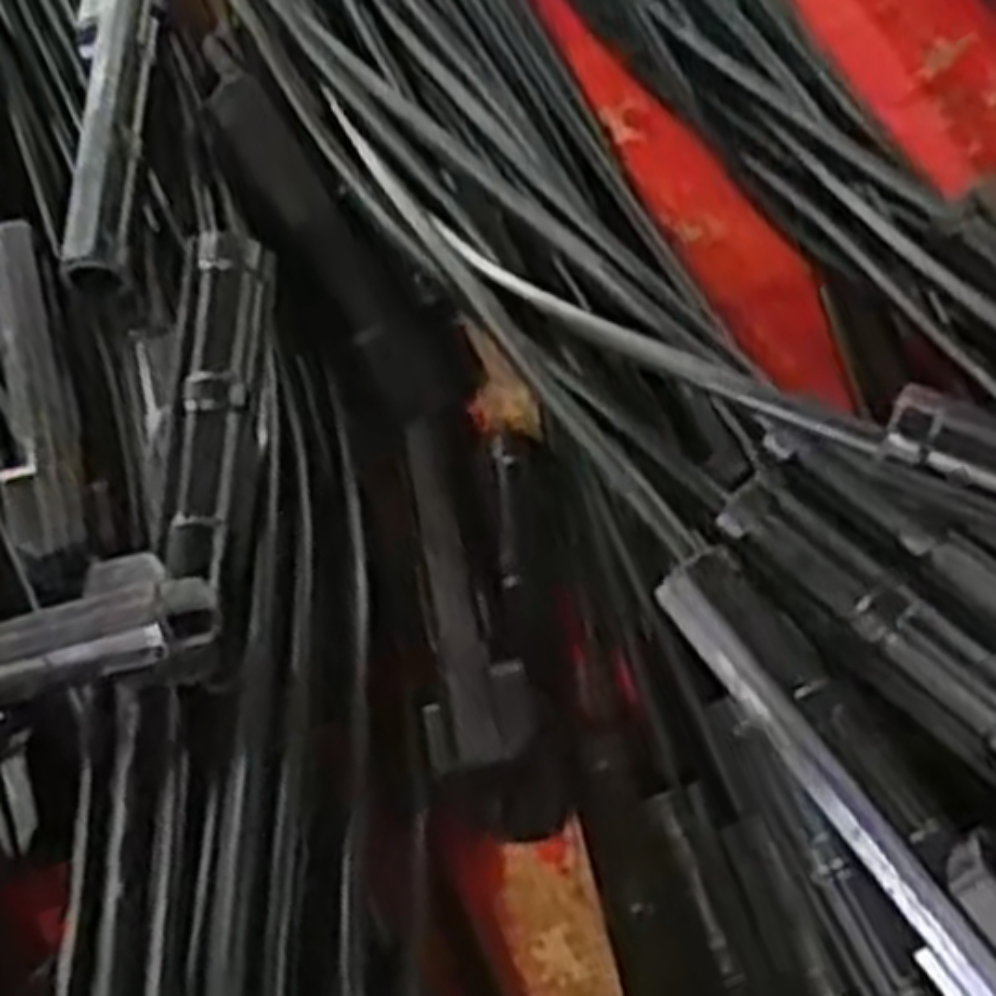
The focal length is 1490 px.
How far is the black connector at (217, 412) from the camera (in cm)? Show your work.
Opposite edges: (238, 234), (196, 580)
True span: about 11.8 cm
Span in pixels = sqrt((238 - 196)^2 + (580 - 234)^2) = 349 px
Distance = focal length * true span / span in pixels = 1490 * 11.8 / 349 = 50.4 cm
